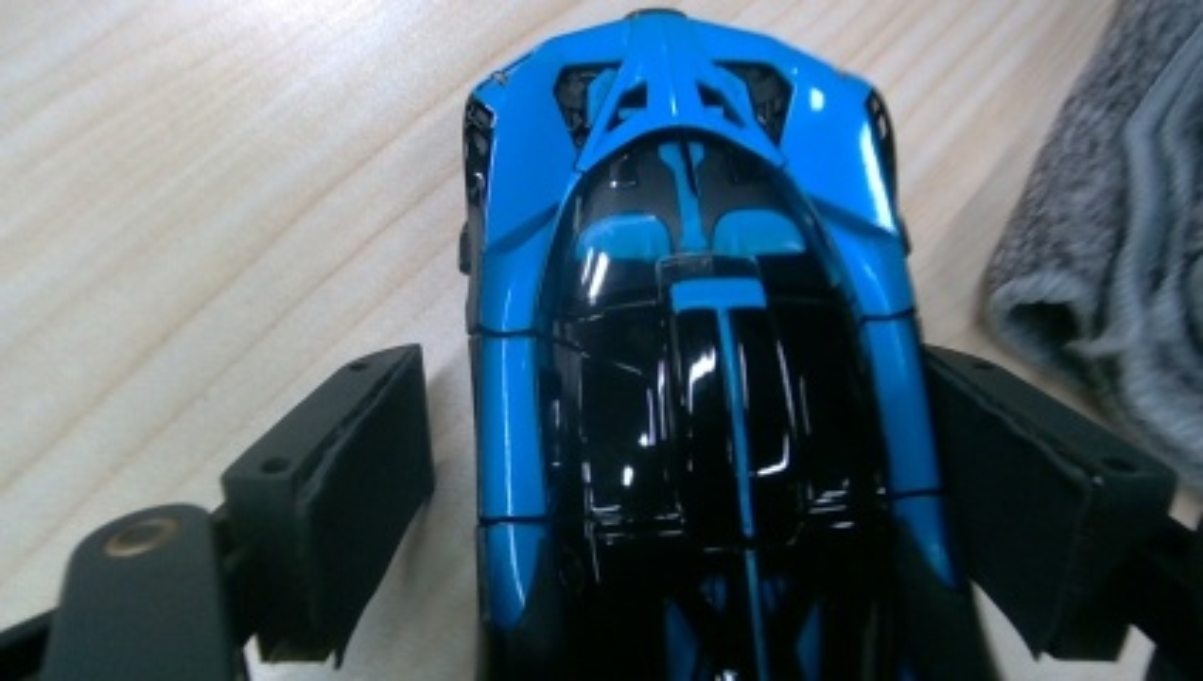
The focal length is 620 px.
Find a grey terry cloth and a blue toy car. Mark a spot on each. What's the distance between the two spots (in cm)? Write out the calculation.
Grey terry cloth: pixel (1096, 265), depth ~ 10.3 cm
Blue toy car: pixel (713, 489), depth ~ 6.6 cm
Difference in the image plane ~ 7.7 cm
Depth difference = 10.3 - 6.6 = 3.7 cm
Total distance = sqrt(difference in the image plane**2 + depth difference**2) = sqrt(7.7**2 + 3.7**2) = 8.5 cm
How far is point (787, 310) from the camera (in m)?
0.07
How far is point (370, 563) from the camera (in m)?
0.07
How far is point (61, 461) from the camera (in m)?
0.10
